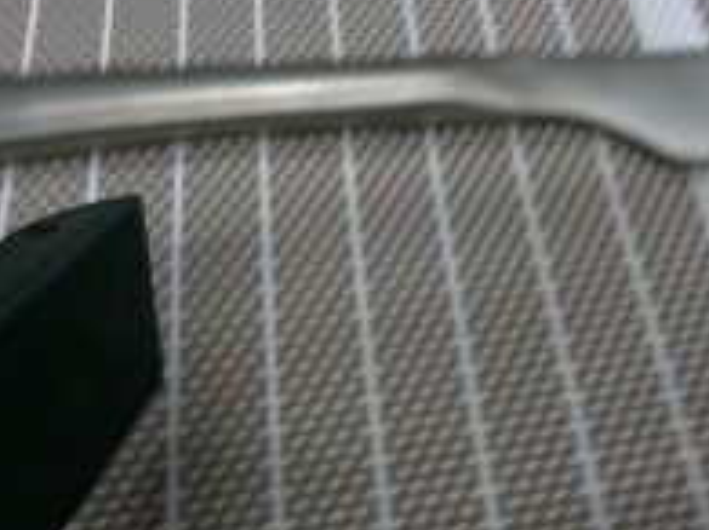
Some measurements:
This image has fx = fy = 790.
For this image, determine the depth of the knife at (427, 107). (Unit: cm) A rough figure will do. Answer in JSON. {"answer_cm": 12}
